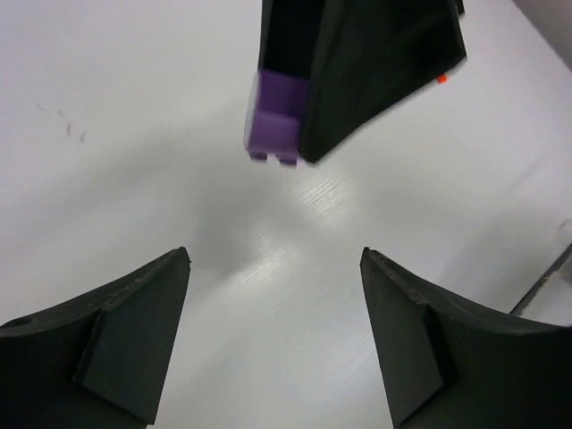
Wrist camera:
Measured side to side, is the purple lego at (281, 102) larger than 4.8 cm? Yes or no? No.
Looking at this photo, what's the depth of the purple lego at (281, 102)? 15.7 cm.
